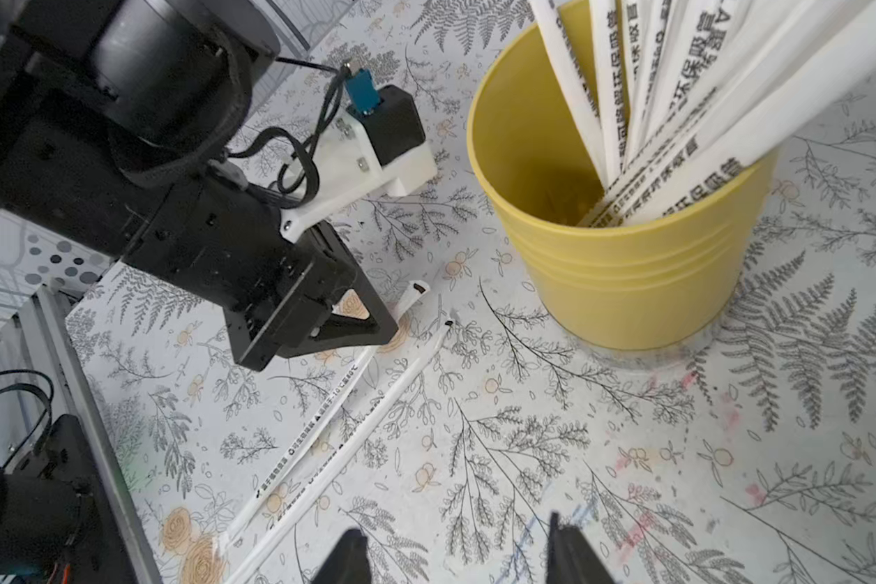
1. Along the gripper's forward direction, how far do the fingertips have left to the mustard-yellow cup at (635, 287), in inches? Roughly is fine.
4 in
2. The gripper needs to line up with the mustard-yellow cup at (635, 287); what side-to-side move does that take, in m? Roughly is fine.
right 0.07 m
